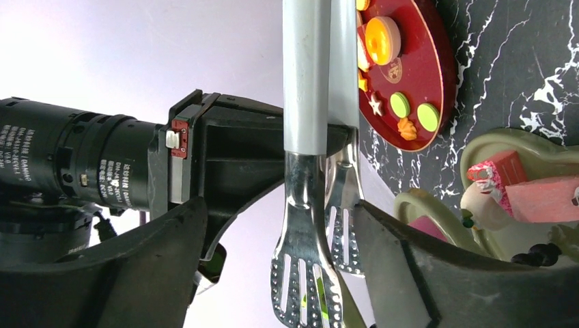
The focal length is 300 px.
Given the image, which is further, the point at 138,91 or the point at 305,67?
the point at 138,91

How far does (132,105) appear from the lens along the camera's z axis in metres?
0.699

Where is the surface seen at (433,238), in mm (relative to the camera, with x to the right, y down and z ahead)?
(47, 23, 92)

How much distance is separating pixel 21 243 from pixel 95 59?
1.795 feet

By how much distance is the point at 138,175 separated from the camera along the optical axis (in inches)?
6.49

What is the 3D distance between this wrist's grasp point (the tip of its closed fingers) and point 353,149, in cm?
5.6

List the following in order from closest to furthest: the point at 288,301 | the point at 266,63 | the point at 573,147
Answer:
the point at 288,301 → the point at 573,147 → the point at 266,63

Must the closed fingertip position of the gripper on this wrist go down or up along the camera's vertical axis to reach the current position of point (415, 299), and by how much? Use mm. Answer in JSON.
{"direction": "down", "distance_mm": 18}

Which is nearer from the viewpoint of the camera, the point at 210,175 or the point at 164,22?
the point at 210,175

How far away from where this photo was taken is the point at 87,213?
19.6 centimetres

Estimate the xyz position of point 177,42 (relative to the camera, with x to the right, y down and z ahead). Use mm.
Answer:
(-229, -265, 627)

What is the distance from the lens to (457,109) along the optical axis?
15.20 inches

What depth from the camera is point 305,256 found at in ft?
0.486

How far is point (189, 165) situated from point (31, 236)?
10.8 cm

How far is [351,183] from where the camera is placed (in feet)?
0.585

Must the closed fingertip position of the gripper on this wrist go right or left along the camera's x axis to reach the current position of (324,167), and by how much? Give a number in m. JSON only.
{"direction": "right", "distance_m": 0.021}

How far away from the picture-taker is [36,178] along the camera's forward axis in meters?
0.166

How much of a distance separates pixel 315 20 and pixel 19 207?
19.8 centimetres

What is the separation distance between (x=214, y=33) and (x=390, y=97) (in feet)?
1.306

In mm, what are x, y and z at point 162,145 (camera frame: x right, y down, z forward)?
(-60, -11, 145)

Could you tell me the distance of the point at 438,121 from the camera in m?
0.387

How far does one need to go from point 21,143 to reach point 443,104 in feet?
1.333

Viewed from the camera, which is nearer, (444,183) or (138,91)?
(444,183)

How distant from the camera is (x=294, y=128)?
13.0 centimetres

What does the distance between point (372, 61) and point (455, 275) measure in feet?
1.539

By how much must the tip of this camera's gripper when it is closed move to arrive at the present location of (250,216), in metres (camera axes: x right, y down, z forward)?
(-0.092, 0.122, 0.678)

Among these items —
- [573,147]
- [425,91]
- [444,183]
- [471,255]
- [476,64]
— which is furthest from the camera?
[444,183]
